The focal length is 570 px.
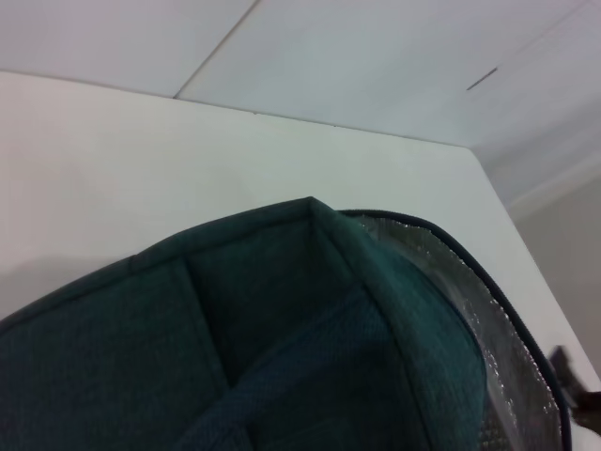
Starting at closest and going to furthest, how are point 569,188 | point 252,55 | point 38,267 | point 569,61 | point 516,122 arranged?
1. point 38,267
2. point 252,55
3. point 569,61
4. point 516,122
5. point 569,188

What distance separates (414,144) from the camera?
81.3cm

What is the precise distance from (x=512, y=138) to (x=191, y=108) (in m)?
0.656

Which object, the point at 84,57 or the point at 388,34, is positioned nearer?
the point at 84,57

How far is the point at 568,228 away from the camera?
1.581m

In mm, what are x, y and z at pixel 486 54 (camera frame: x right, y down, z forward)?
(216, -195, 650)

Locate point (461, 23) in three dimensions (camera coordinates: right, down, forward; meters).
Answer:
(0.163, -0.200, 0.565)

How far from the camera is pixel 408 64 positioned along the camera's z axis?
0.603 m

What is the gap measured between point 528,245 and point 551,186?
27.9 centimetres

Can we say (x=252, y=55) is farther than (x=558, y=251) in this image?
No

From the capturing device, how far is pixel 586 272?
62.14 inches

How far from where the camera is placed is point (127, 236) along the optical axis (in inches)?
15.83

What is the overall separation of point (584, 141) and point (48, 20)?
42.40 inches

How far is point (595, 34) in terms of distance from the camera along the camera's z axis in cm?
70.1

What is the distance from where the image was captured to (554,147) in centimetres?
111.7

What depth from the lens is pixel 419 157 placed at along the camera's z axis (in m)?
0.802

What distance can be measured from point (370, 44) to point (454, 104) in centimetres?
25.3
